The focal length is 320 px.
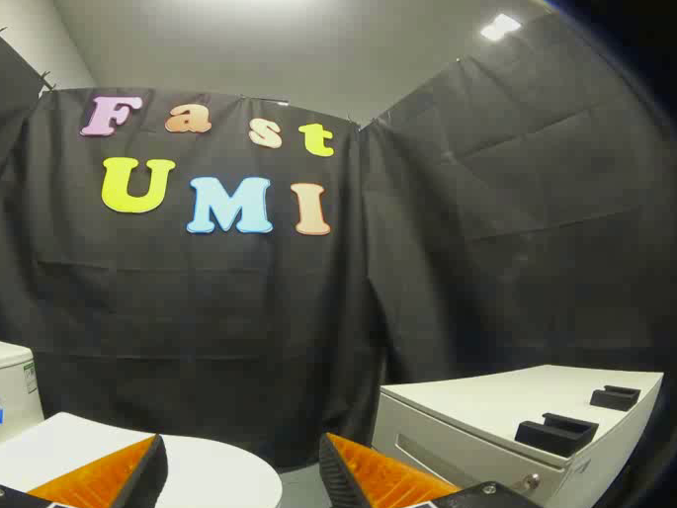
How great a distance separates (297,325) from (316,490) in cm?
75.4

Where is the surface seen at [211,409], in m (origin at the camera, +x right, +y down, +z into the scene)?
(-0.444, 0.654, 0.990)

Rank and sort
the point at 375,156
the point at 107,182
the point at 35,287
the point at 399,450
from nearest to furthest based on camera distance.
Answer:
1. the point at 399,450
2. the point at 35,287
3. the point at 107,182
4. the point at 375,156

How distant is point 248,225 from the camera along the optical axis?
1.34 m

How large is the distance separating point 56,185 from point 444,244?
1569 millimetres

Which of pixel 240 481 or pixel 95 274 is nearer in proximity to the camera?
pixel 240 481

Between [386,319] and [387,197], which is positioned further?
[387,197]

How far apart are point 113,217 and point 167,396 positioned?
32.97 inches

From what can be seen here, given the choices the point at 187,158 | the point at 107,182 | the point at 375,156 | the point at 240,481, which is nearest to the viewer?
the point at 240,481

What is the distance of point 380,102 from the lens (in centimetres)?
252.6

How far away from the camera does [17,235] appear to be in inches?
30.90

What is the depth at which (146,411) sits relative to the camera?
0.86 meters

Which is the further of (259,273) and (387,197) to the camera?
(387,197)

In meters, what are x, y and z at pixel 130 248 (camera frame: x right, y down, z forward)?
(-0.777, -0.050, 1.052)

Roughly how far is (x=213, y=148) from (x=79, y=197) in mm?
673

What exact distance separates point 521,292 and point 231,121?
5.122 ft

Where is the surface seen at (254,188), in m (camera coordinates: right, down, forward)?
(-0.366, -0.352, 1.421)

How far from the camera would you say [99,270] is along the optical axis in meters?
0.95

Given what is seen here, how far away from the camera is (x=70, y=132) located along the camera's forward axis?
1.03 metres

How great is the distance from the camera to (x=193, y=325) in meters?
1.08

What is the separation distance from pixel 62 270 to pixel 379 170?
1512mm

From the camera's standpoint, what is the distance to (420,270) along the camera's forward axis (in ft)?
4.01

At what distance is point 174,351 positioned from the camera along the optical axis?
1.00m
